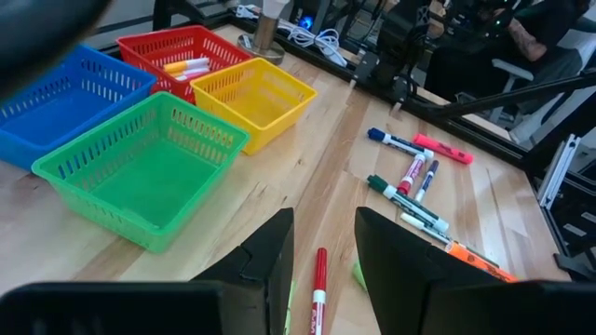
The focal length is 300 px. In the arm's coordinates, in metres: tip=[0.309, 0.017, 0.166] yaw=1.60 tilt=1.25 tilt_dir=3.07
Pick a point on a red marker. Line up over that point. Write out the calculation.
Red marker: pixel (318, 288)
Spot straight below the gripper: below the image
Offset right in the image ≈ 0.057 m
Offset up in the image ≈ 0.073 m
Image right, in the arm's axes = (cos(yaw), sin(yaw)) = (cos(1.60), sin(1.60)) = (-0.029, 1.000)
Image up, in the arm's axes = (-sin(yaw), cos(yaw)) = (-1.000, -0.029)
Move = offset right * image right + offset up * image up = 0.057 * (-0.029, 1.000) + 0.073 * (-1.000, -0.029) = (-0.075, 0.055) m
New position = tip + move = (0.309, 0.017) + (-0.075, 0.055) = (0.234, 0.072) m
Length of the move = sqrt((-0.075)^2 + 0.055^2) = 0.093 m
Lined up to begin with (within 0.02 m)? 0.093 >= 0.02, so no
